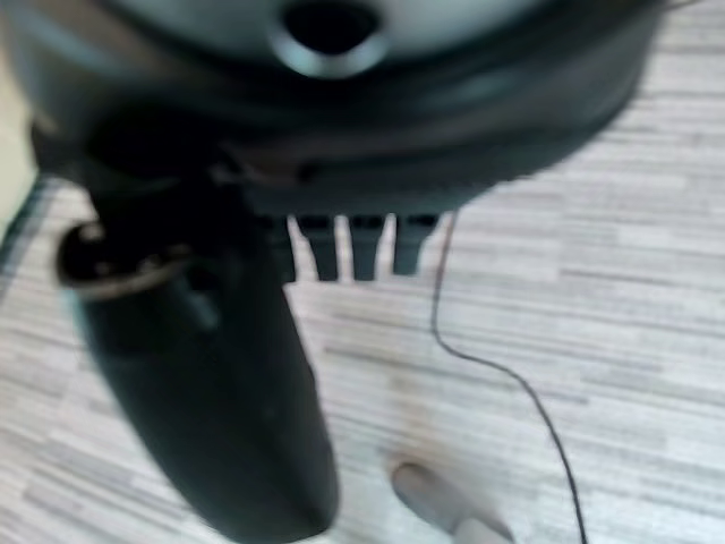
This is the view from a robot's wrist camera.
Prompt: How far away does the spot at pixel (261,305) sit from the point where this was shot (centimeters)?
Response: Somewhere near 7.7 cm.

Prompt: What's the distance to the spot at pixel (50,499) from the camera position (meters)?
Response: The camera is 0.766 m from the spot at pixel (50,499).

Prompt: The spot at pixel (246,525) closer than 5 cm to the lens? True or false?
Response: false

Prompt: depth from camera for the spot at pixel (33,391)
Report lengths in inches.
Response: It's 35.1 in away.

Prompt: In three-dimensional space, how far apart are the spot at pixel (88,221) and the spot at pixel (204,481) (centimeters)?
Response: Around 6.5 cm.

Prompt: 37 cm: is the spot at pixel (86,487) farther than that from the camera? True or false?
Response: true

